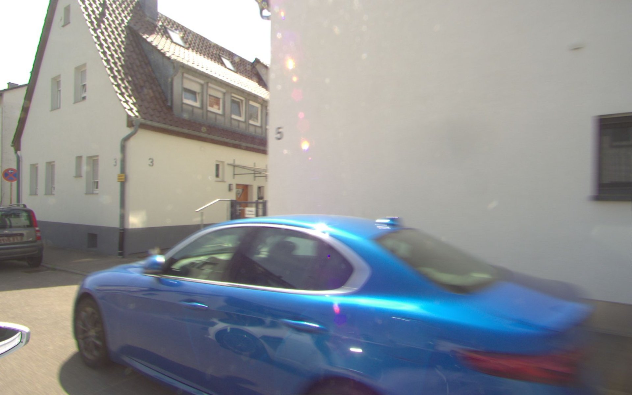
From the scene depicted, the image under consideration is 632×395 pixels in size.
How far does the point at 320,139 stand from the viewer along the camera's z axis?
6005 millimetres

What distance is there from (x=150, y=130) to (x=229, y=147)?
3214 mm

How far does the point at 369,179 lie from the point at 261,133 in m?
9.75

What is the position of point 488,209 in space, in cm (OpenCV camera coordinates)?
(243, 8, 455)

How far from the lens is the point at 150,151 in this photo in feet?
31.5

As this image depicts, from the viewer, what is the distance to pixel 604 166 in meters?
4.03

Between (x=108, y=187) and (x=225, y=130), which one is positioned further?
(x=225, y=130)

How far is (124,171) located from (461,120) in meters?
8.72

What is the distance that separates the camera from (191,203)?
10.8m

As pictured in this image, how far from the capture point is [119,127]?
9.46 m

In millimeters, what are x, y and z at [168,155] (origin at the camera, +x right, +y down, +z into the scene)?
(-4616, -1429, 10066)

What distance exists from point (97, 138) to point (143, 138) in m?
2.01

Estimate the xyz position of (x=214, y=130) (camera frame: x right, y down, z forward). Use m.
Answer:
(-3.66, -2.51, 11.57)

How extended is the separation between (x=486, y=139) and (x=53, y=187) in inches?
574

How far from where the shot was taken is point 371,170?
18.0ft

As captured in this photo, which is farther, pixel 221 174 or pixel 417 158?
pixel 221 174

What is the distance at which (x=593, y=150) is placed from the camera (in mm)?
3967

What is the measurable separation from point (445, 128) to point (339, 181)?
191cm

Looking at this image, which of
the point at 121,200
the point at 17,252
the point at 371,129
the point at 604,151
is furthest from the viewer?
the point at 121,200

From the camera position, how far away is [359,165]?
5.61m

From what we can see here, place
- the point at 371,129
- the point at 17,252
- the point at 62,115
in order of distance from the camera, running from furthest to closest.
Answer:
the point at 62,115 → the point at 17,252 → the point at 371,129

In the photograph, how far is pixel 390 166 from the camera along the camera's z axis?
5310 millimetres

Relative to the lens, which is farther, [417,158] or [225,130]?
[225,130]
